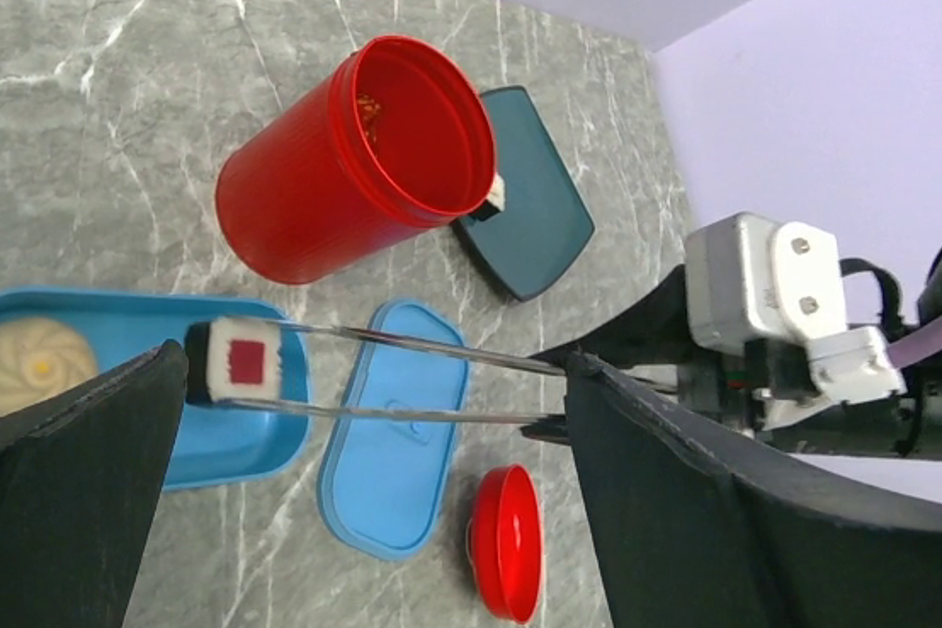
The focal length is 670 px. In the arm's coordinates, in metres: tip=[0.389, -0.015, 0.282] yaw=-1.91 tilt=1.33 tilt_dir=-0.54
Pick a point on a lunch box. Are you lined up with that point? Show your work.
Lunch box: at (240, 443)
Going straight down, the gripper lands at: (64, 463)
Error right in the picture ≈ 0.097 m
Error up in the picture ≈ 0.020 m
Picture right, in the arm's axes = (cos(yaw), sin(yaw)) = (cos(-1.91), sin(-1.91)) = (-0.333, -0.943)
Picture up, in the arm's axes = (-sin(yaw), cos(yaw)) = (0.943, -0.333)
Move = error right × picture right + error up × picture up = 0.097 × (-0.333, -0.943) + 0.020 × (0.943, -0.333) = (-0.013, -0.098) m
New position = tip + move = (0.389, -0.015) + (-0.013, -0.098) = (0.376, -0.113) m
Length of the move = √((-0.013)² + (-0.098)²) = 0.099 m
Lined up (within 0.02 m)? 0.099 ≥ 0.02, so no
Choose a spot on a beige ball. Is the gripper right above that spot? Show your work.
Beige ball: at (24, 366)
Going straight down, the gripper lands at: (64, 463)
Error right in the picture ≈ -0.034 m
Error up in the picture ≈ 0.039 m
Picture right, in the arm's axes = (cos(yaw), sin(yaw)) = (cos(-1.91), sin(-1.91)) = (-0.333, -0.943)
Picture up, in the arm's axes = (-sin(yaw), cos(yaw)) = (0.943, -0.333)
Move = error right × picture right + error up × picture up = -0.034 × (-0.333, -0.943) + 0.039 × (0.943, -0.333) = (0.048, 0.019) m
New position = tip + move = (0.389, -0.015) + (0.048, 0.019) = (0.437, 0.004) m
Length of the move = √(0.048² + 0.019²) = 0.052 m
Lined up (within 0.02 m)? 0.052 ≥ 0.02, so no
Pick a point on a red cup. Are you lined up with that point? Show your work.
Red cup: at (317, 188)
Going straight down, the gripper lands at: (64, 463)
Error right in the picture ≈ 0.077 m
Error up in the picture ≈ 0.144 m
Picture right, in the arm's axes = (cos(yaw), sin(yaw)) = (cos(-1.91), sin(-1.91)) = (-0.333, -0.943)
Picture up, in the arm's axes = (-sin(yaw), cos(yaw)) = (0.943, -0.333)
Move = error right × picture right + error up × picture up = 0.077 × (-0.333, -0.943) + 0.144 × (0.943, -0.333) = (0.110, -0.121) m
New position = tip + move = (0.389, -0.015) + (0.110, -0.121) = (0.499, -0.136) m
Length of the move = √(0.110² + (-0.121)²) = 0.164 m
Lined up (within 0.02 m)? 0.164 ≥ 0.02, so no
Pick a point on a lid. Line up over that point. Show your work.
Lid: at (388, 434)
Going straight down, the gripper lands at: (64, 463)
Error right in the picture ≈ 0.210 m
Error up in the picture ≈ 0.038 m
Picture right, in the arm's axes = (cos(yaw), sin(yaw)) = (cos(-1.91), sin(-1.91)) = (-0.333, -0.943)
Picture up, in the arm's axes = (-sin(yaw), cos(yaw)) = (0.943, -0.333)
Move = error right × picture right + error up × picture up = 0.210 × (-0.333, -0.943) + 0.038 × (0.943, -0.333) = (-0.034, -0.211) m
New position = tip + move = (0.389, -0.015) + (-0.034, -0.211) = (0.355, -0.226) m
Length of the move = √((-0.034)² + (-0.211)²) = 0.214 m
Already lined up (within 0.02 m)? 0.214 ≥ 0.02, so no
